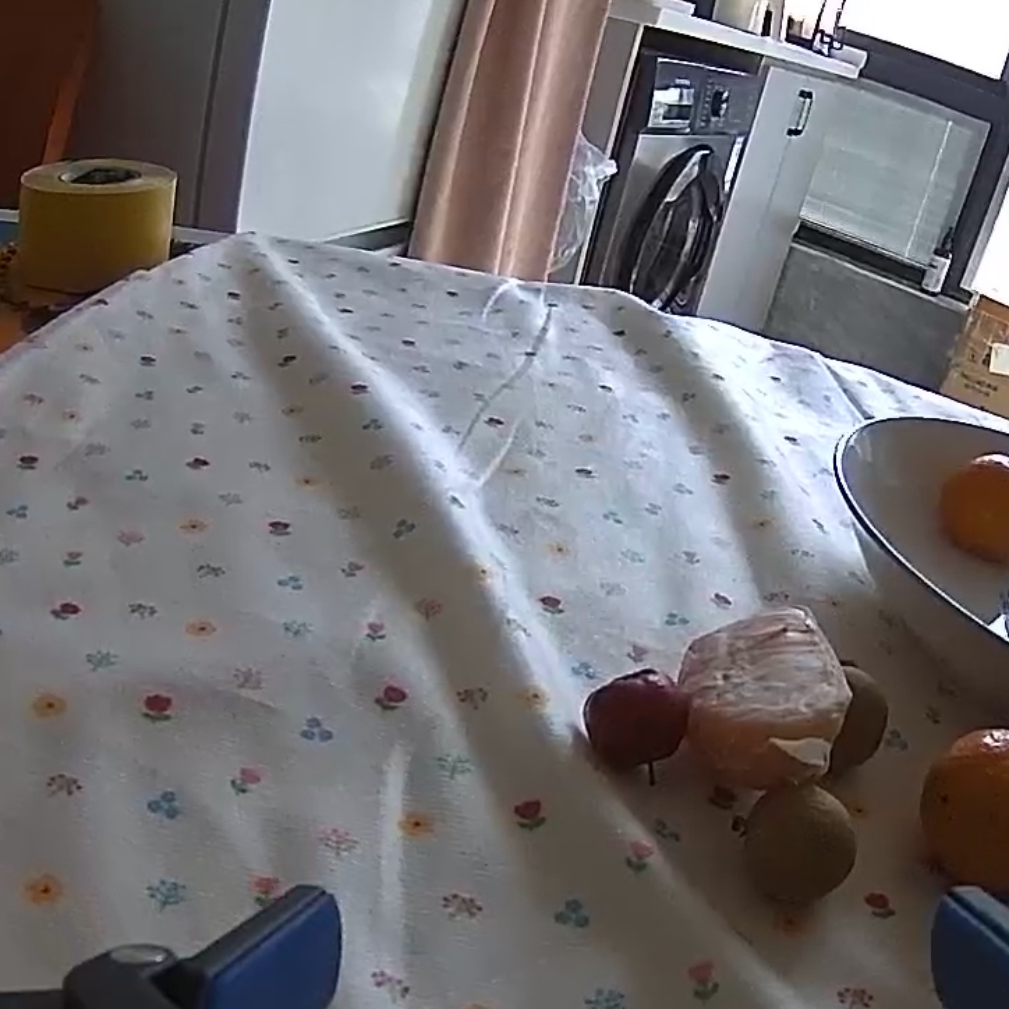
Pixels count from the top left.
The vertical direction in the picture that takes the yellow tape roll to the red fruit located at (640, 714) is down.
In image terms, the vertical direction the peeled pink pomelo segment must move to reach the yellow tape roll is up.
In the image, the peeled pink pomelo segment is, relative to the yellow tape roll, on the right.
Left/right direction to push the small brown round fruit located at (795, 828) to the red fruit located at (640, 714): left.
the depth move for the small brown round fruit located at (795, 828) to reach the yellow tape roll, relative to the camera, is farther
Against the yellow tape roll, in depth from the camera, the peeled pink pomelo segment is closer.
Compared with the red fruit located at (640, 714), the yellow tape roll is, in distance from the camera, farther.
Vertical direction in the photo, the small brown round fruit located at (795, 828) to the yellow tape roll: up.
